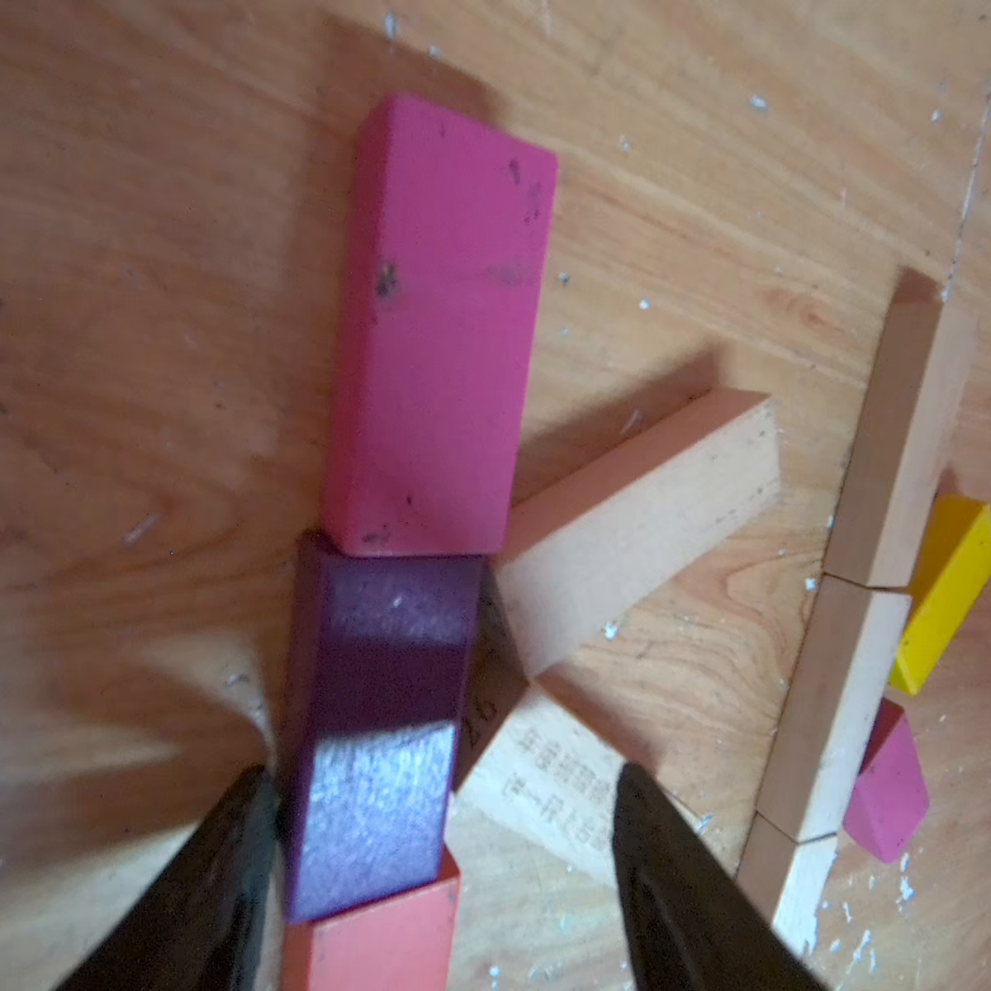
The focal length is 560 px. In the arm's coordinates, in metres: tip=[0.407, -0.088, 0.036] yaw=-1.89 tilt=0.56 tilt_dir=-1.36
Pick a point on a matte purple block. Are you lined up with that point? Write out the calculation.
Matte purple block: pixel (377, 688)
Spot straight below the gripper: (434, 777)
Error right in the image ~ -0.009 m
Error up in the image ~ 0.019 m
Image right, in the arm's axes = (cos(yaw), sin(yaw)) = (cos(-1.89), sin(-1.89)) = (-0.314, -0.949)
Image up, in the arm's axes = (-sin(yaw), cos(yaw)) = (0.949, -0.314)
Move = error right * image right + error up * image up = -0.009 * (-0.314, -0.949) + 0.019 * (0.949, -0.314) = (0.021, 0.003) m
Target = tip + move = (0.407, -0.088) + (0.021, 0.003) = (0.428, -0.085) m
Distance to move = sqrt(0.021**2 + 0.003**2) = 0.021 m
Lined up (within 0.02 m)? 0.021 >= 0.02, so no
